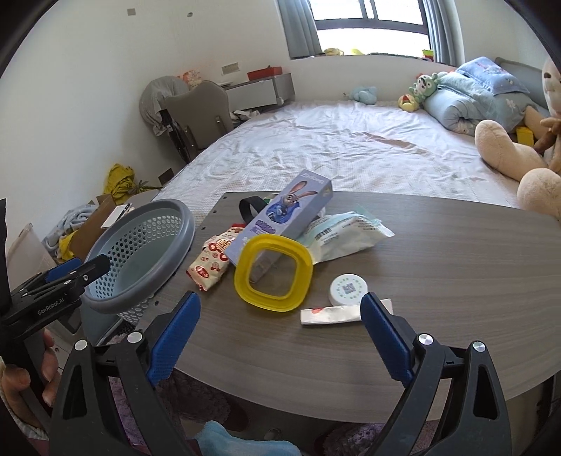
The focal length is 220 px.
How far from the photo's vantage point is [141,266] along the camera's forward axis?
0.445 m

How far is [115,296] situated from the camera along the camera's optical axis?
224mm

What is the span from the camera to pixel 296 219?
23.9cm

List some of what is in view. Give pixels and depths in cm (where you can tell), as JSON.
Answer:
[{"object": "wipes pack", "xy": [345, 231], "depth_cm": 22.9}, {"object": "red-and-white snack wrapper", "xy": [210, 261], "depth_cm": 24.6}, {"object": "yellow square lid ring", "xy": [274, 274]}, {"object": "small crumpled wrapper", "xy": [333, 314], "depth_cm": 18.3}, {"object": "white round cap", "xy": [349, 289], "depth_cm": 19.9}, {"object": "purple rabbit box", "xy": [281, 217], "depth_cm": 24.3}]

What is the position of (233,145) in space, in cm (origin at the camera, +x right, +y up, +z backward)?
(-22.2, 41.6, -92.5)

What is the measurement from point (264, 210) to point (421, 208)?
23.1 cm

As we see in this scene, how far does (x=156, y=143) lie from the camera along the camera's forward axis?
144.0 centimetres

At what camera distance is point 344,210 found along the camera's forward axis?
0.996ft

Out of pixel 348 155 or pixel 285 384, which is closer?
pixel 285 384

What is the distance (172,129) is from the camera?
1.329m

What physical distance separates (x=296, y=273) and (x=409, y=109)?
1.433 meters

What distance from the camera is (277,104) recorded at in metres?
1.247

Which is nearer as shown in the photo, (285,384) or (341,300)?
(285,384)

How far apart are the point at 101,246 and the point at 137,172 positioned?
1311mm

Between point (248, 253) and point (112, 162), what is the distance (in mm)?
1553

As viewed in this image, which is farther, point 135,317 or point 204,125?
point 204,125

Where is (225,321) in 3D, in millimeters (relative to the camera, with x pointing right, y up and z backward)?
(-59, -92, -212)

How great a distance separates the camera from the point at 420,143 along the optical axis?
66.5 cm
